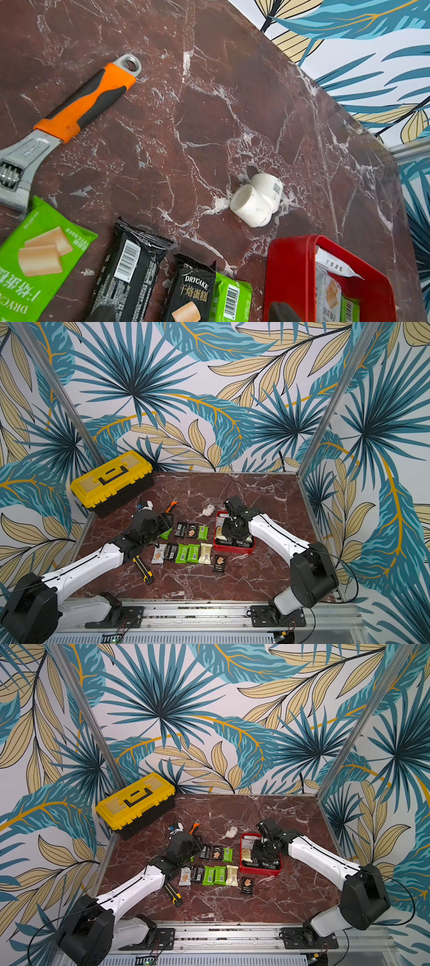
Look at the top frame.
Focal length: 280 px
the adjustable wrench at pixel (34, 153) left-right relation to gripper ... left
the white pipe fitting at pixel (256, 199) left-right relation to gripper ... right
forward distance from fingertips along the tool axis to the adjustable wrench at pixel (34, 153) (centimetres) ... 12.0
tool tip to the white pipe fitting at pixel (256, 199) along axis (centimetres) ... 18.5
